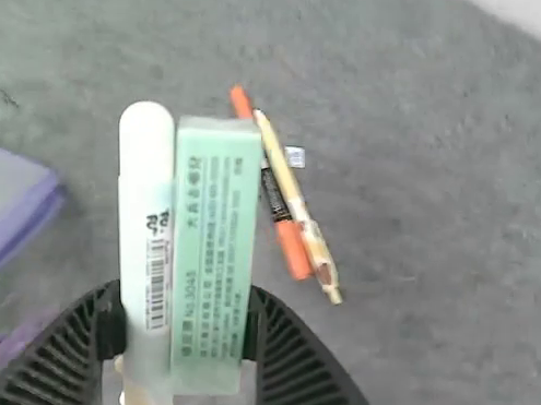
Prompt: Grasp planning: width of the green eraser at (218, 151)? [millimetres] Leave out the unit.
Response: 18

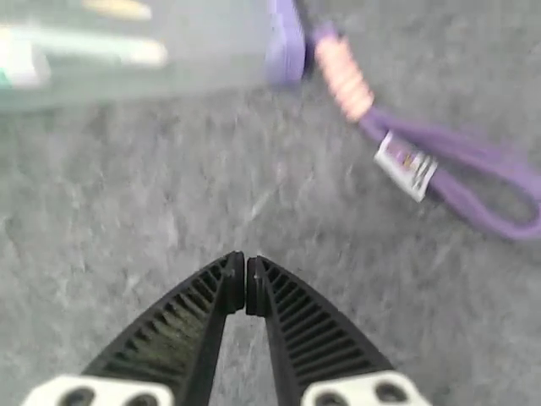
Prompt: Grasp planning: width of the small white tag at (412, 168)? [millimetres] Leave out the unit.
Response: 20

